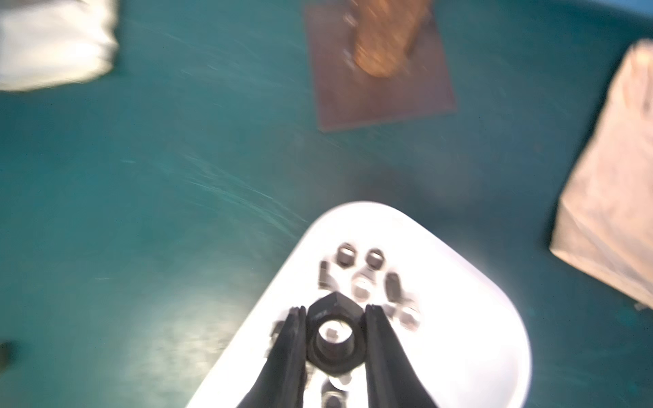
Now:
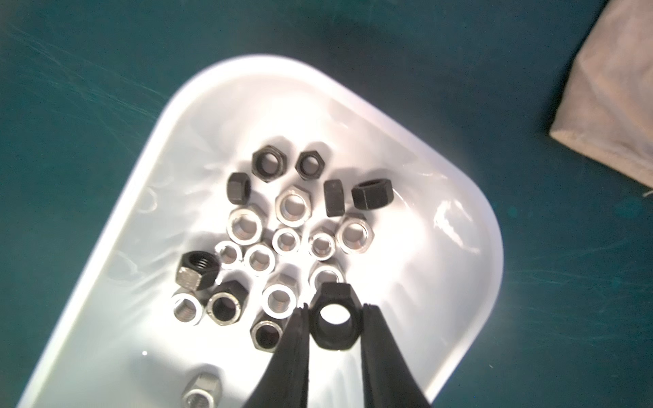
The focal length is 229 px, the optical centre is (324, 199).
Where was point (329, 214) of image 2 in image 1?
[388, 300]
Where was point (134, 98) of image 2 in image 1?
[256, 202]
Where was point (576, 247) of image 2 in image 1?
[590, 347]
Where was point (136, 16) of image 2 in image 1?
[267, 153]
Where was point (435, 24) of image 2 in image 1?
[460, 172]
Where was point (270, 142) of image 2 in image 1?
[346, 241]
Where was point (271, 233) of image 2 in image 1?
hidden
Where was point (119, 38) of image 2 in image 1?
[254, 165]
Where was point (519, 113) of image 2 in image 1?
[525, 234]
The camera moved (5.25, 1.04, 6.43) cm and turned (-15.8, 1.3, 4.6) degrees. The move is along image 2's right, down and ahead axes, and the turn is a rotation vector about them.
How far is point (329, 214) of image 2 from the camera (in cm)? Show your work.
Same point in image 1: (388, 300)
Lens distortion: small, but non-square pixels can throw off triangulation
Depth by eye ≈ 15.0 cm
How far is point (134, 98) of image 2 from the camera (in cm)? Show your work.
Same point in image 1: (256, 202)
Lens distortion: small, but non-square pixels can throw off triangulation
Depth by eye ≈ 15.2 cm
